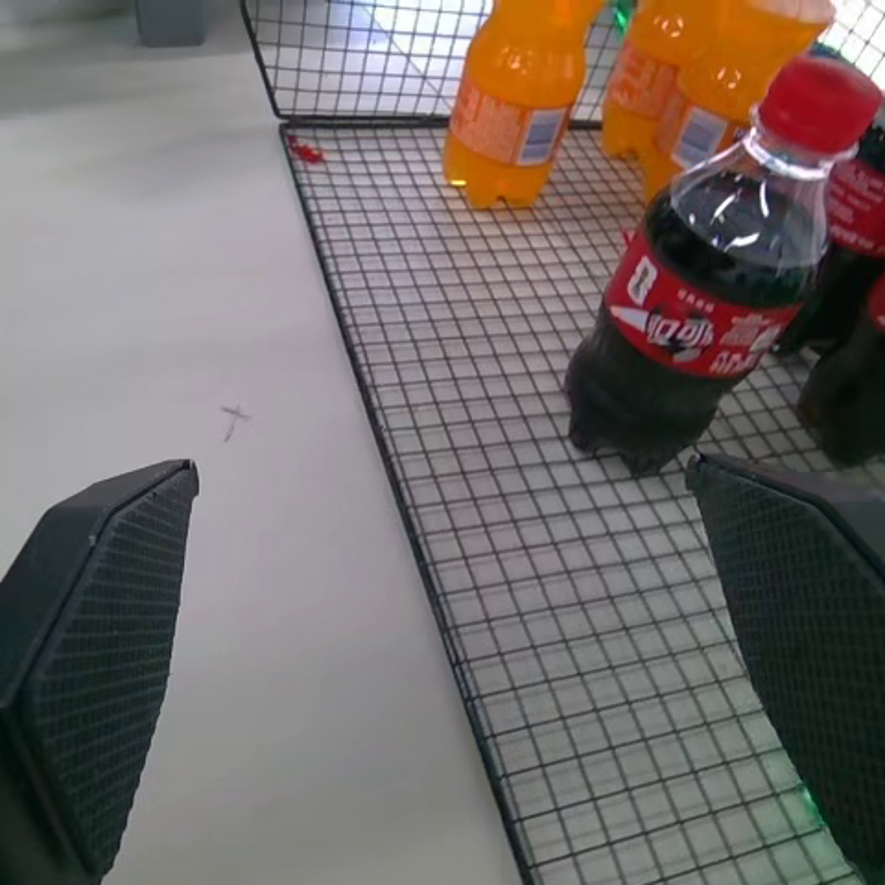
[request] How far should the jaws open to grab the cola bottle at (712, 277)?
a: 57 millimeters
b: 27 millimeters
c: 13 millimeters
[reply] a
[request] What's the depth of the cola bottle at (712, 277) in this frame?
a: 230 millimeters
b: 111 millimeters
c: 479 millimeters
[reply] a
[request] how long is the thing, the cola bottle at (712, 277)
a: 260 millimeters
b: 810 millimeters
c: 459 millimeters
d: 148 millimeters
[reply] d
